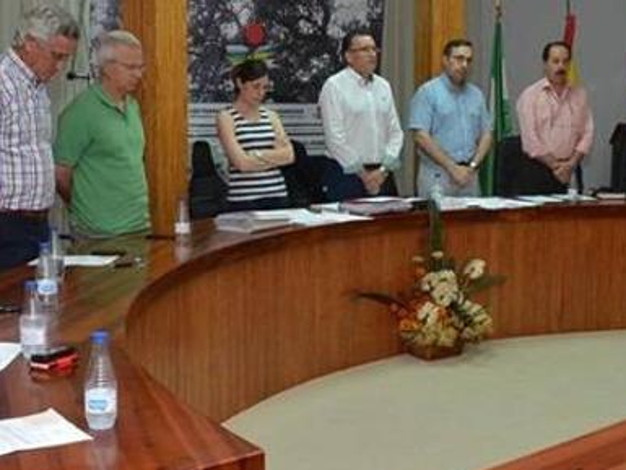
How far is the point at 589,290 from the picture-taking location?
5.70m

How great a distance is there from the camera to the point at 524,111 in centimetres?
623

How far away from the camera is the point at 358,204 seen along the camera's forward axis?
16.9 feet

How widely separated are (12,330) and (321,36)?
20.0 ft

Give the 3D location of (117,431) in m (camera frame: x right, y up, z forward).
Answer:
(-0.35, -0.36, 2.01)

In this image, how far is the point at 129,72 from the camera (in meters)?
4.24

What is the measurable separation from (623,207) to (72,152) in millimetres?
2884

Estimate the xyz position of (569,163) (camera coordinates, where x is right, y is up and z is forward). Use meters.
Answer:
(1.50, 0.42, 6.24)

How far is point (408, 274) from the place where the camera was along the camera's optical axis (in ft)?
16.9

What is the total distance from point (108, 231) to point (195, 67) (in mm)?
3729

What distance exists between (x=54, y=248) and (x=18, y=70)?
0.75m

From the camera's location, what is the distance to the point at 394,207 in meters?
5.09

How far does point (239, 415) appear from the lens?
4300 mm

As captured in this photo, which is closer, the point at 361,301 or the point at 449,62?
the point at 361,301

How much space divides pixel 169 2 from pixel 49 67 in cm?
129

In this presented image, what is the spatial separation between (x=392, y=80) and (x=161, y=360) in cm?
585

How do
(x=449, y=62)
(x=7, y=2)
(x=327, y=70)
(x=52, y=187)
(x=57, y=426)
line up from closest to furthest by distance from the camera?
(x=57, y=426) < (x=52, y=187) < (x=449, y=62) < (x=7, y=2) < (x=327, y=70)

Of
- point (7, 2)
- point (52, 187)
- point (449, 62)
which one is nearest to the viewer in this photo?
point (52, 187)

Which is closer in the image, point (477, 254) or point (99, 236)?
point (99, 236)

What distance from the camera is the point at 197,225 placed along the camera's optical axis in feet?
15.1

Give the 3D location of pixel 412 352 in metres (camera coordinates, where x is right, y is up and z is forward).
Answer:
(0.48, -0.56, 5.19)

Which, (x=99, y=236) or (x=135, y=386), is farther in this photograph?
(x=99, y=236)

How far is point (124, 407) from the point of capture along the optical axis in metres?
2.16
